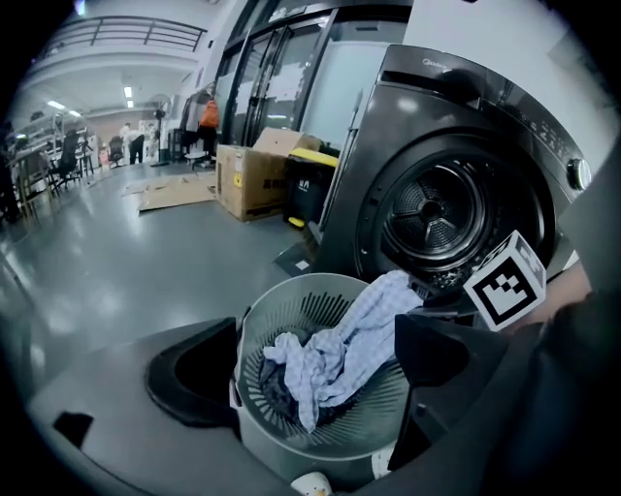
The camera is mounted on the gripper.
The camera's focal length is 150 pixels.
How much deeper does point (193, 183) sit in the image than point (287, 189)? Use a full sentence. From the camera, point (193, 183) is more distant than point (287, 189) by 34.1 centimeters.
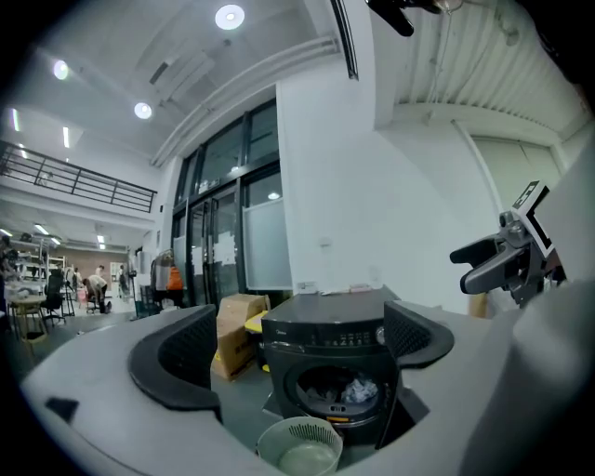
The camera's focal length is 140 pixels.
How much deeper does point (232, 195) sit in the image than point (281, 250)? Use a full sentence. From the camera, point (232, 195) is more distant than point (281, 250) by 45.5 centimeters.
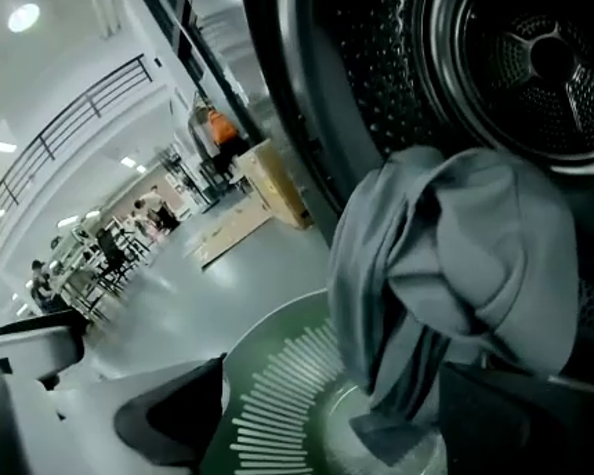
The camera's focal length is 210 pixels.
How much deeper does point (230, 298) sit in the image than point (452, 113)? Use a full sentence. From the camera, point (230, 298) is more distant than point (452, 113) by 59.8 centimeters.
